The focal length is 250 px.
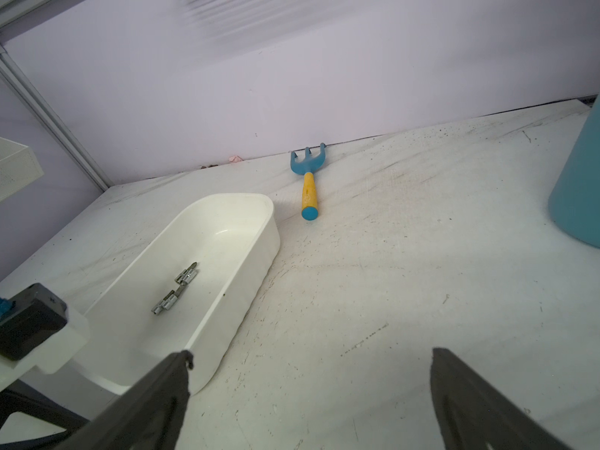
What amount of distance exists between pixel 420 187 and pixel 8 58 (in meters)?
0.918

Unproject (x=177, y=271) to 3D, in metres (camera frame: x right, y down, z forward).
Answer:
(-0.180, 0.063, 0.377)

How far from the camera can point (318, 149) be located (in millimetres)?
540

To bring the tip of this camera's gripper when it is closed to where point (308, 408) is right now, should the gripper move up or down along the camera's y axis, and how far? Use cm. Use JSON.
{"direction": "down", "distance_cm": 9.7}

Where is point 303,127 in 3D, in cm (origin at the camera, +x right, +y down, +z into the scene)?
(0.8, -19.4, 53.5)

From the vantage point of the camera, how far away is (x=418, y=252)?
0.966 ft

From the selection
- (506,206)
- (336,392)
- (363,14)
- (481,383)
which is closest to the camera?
(481,383)

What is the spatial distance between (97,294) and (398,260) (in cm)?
46.3

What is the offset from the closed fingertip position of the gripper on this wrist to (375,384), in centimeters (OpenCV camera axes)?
(6.1, 7.7, 11.9)

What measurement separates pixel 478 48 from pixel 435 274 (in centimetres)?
36.8

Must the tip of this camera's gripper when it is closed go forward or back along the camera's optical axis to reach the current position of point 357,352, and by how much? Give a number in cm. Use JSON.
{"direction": "forward", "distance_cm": 14.2}

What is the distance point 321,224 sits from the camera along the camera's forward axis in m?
0.377

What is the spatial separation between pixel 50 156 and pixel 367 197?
822 mm

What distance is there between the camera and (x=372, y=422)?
198 mm

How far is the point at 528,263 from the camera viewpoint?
0.247 metres

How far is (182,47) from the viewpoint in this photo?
48.8cm

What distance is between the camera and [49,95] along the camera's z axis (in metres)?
0.625

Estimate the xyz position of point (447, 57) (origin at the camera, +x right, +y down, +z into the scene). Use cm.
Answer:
(24.7, -26.0, 40.9)

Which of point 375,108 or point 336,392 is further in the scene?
point 375,108

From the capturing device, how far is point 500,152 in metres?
0.372

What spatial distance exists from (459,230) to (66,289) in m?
0.628

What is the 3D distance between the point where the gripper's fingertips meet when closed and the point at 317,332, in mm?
176

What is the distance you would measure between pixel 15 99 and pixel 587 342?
1.064 metres

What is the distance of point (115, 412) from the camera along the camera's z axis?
68mm

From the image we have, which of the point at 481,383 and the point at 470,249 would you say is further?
the point at 470,249

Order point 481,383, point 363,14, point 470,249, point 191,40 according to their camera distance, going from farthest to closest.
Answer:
point 191,40 > point 363,14 > point 470,249 > point 481,383

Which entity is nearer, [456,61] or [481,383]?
[481,383]
